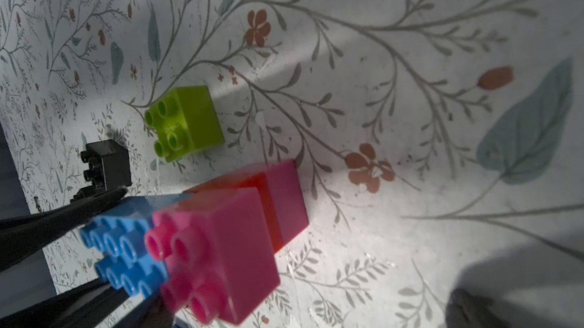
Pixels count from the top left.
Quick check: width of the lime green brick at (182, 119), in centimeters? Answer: 3.4 cm
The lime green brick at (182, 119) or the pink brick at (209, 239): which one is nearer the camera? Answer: the pink brick
